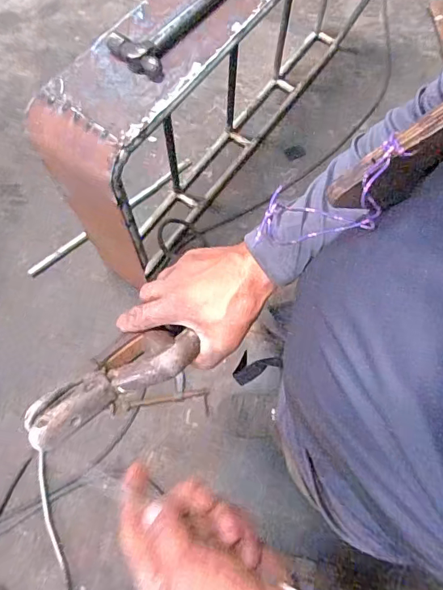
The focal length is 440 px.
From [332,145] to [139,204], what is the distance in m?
0.771

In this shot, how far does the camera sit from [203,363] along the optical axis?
0.436 m

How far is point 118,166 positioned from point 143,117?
9.4cm

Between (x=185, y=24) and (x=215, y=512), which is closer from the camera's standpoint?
(x=215, y=512)

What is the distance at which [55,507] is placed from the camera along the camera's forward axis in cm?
130.1

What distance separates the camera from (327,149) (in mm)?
1628

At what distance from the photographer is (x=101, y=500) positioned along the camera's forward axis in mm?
1298

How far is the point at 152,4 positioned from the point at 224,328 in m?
0.690

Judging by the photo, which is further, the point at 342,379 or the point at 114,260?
the point at 114,260

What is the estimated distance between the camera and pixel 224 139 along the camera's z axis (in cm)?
158.5

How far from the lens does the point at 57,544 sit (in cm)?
128.3

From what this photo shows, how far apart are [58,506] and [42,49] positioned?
165.9 cm

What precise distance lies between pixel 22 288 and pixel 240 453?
839mm

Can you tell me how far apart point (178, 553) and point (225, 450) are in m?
1.042

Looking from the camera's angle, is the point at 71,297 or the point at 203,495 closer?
the point at 203,495

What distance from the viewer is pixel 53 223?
1.486m

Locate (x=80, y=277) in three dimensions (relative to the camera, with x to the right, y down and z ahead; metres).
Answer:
(-0.454, -0.071, 1.445)

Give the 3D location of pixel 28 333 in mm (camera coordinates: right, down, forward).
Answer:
(-603, 101, 1433)

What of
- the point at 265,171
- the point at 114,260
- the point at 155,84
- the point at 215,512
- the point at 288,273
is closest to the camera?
the point at 215,512

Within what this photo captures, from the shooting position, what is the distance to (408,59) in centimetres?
173.4

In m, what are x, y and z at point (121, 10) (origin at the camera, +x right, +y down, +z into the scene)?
(-0.443, -1.260, 1.759)

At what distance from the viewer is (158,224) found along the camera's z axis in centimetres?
152.1

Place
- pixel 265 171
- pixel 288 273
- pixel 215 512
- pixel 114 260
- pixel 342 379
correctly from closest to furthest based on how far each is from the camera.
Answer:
pixel 342 379, pixel 215 512, pixel 288 273, pixel 114 260, pixel 265 171
